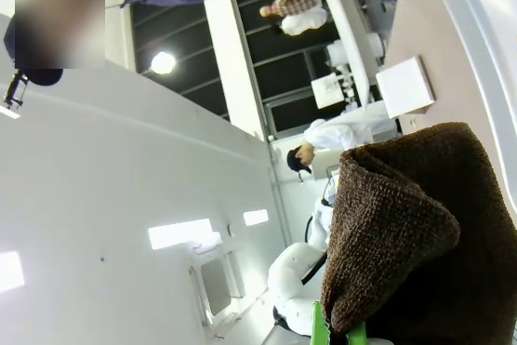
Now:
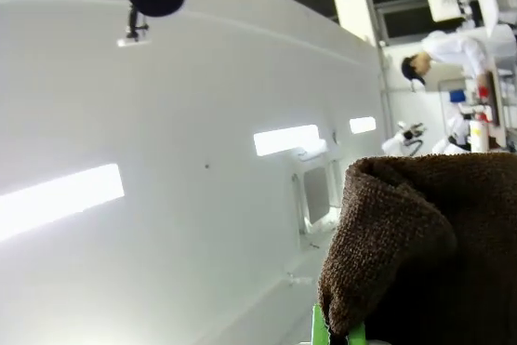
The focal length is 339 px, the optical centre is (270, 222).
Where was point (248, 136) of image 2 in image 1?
[143, 231]
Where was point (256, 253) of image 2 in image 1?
out of view
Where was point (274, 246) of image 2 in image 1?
[177, 339]
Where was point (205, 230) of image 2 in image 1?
[106, 323]
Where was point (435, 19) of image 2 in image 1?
[319, 106]
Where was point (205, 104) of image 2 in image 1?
[100, 198]
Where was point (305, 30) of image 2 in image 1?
[195, 127]
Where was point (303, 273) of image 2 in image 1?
out of view
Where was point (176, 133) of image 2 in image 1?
[72, 226]
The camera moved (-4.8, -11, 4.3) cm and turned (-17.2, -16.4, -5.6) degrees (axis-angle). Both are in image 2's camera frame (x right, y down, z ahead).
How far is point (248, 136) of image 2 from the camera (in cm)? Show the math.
In image 1: (143, 231)
Lens distortion: too large to triangulate
Depth ≈ 242.5 cm
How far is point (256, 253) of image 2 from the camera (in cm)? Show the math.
In image 1: out of view, so can't triangulate
Depth ≈ 249.1 cm
